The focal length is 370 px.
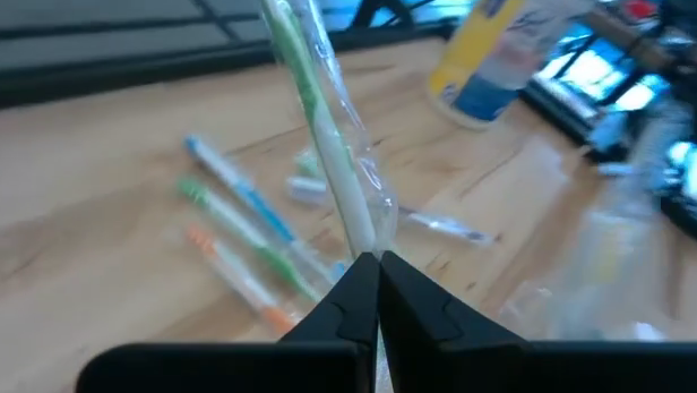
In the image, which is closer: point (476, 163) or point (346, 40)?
point (476, 163)

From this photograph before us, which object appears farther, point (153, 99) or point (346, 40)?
point (346, 40)

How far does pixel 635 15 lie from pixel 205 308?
214.1 cm

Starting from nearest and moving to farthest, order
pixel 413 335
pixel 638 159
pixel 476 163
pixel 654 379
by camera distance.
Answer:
pixel 654 379 → pixel 413 335 → pixel 476 163 → pixel 638 159

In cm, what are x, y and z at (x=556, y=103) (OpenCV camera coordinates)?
(34.8, -15.6, 61.5)

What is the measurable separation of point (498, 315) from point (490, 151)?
9.24 inches

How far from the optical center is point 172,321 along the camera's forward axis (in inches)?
8.31

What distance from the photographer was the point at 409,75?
0.520 metres

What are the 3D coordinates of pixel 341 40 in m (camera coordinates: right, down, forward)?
(-0.010, -0.206, 0.484)

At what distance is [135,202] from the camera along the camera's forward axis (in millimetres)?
250

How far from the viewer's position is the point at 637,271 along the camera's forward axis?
42.2cm

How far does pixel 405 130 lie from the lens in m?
0.427

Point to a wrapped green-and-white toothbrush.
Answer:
(320, 119)

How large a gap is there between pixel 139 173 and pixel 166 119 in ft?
0.208

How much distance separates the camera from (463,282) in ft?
1.027

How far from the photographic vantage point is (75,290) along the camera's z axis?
0.202 m

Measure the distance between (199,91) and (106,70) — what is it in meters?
0.074

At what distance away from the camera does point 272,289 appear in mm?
246
